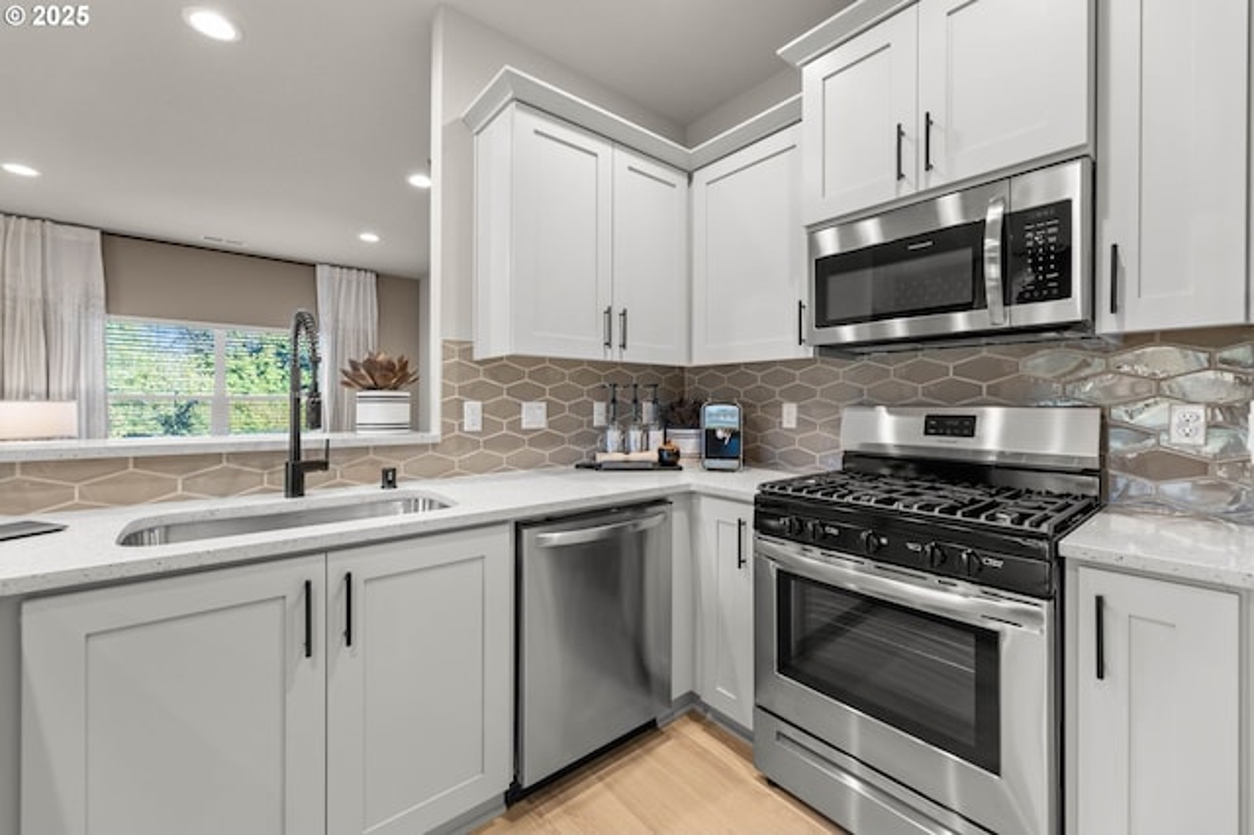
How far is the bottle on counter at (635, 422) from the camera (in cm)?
254.7
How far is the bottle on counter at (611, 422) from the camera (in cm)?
262.1
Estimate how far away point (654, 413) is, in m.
2.72
